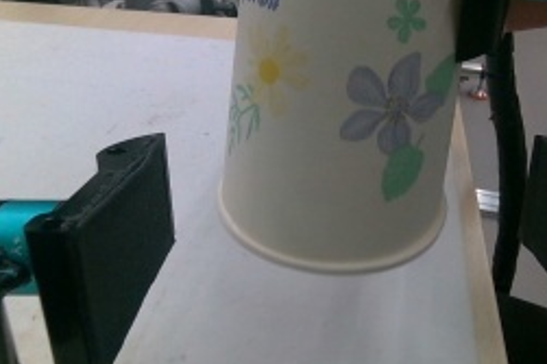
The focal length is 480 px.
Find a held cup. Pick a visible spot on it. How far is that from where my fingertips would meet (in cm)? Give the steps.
Where the fingertips would meet: at (345, 187), depth ≈ 11.4 cm
Held cup: at (338, 92), depth ≈ 9.9 cm
Forward = object depth − fingertip depth = 9.9 − 11.4 = -1.5 cm
Right of the fingertips ≈ -0.3 cm
Down from the fingertips ≈ -2.1 cm
Distance = √(forward² + right² + down²) = √((-1.5)² + (-0.3)² + (-2.1)²) = 2.6 cm
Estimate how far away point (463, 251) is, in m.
0.248
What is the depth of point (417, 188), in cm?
11.2
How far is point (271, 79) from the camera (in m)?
0.104
